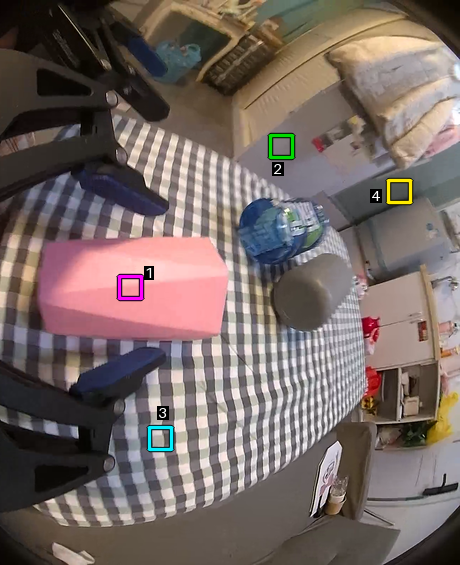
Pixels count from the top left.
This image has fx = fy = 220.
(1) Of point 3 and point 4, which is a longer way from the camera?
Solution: point 4
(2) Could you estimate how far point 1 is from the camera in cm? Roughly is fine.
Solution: 9
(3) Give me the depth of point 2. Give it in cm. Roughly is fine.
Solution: 105
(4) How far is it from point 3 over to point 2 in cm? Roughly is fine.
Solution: 135
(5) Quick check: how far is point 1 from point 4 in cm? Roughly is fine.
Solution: 203
